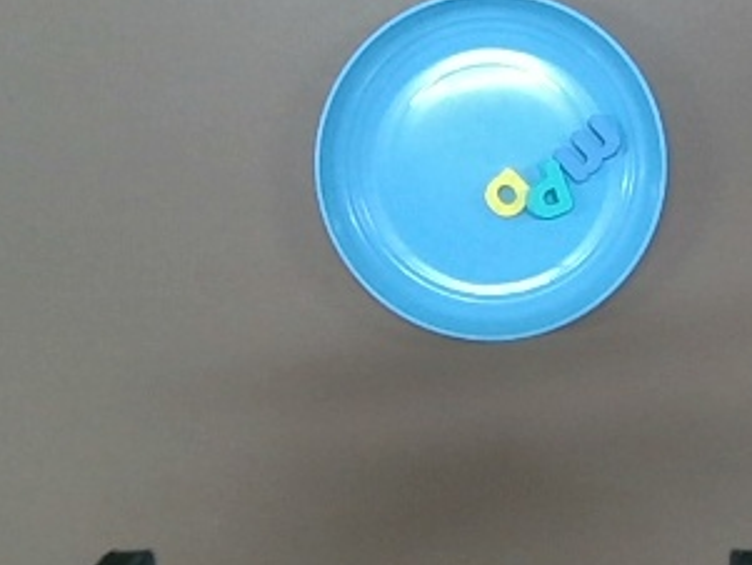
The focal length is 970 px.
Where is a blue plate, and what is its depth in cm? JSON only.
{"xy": [480, 83], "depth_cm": 56.0}
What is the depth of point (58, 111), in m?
0.566
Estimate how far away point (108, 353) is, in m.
0.581
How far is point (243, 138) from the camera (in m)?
0.568
